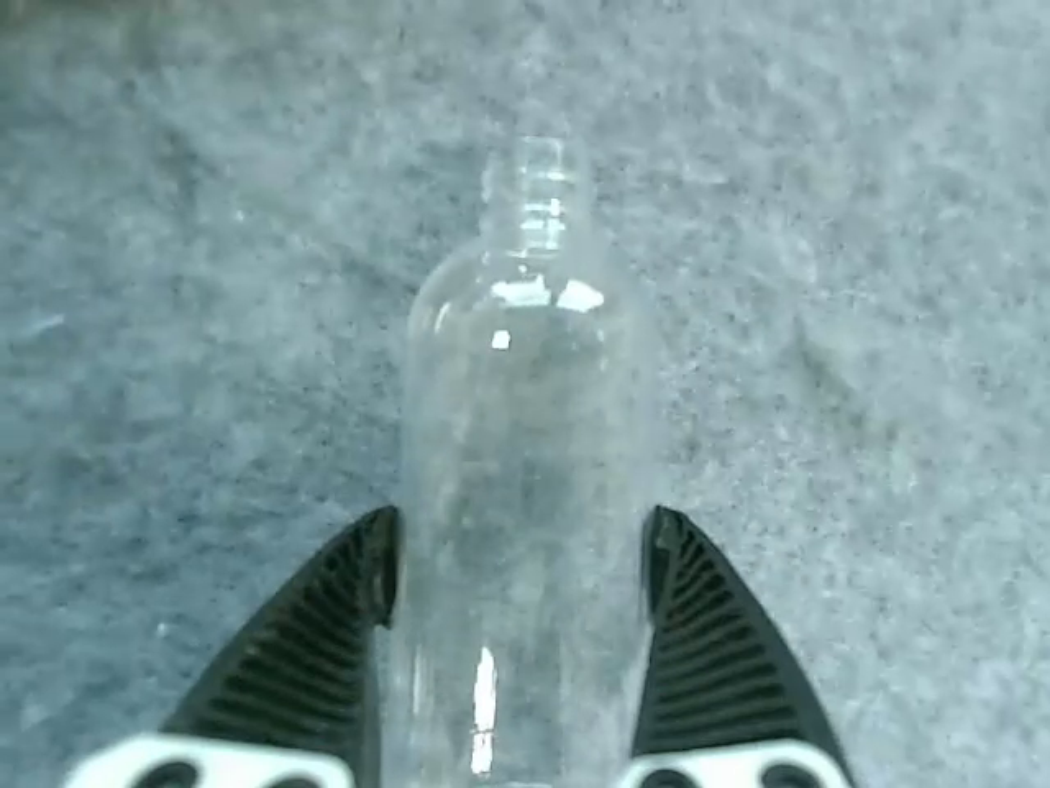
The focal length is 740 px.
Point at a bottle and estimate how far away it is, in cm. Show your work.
Location: (519, 636)
Opposite edges: (405, 458), (650, 472)
Span in the image = √((650 - 405)² + (472 - 458)²) = 245 px
Real span ≈ 4.6 cm
Depth = focal length × real span / span in the image = 740 × 4.6 / 245 = 13.9 cm
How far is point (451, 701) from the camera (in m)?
0.127
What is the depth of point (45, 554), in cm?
12.7
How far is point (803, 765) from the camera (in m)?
0.076
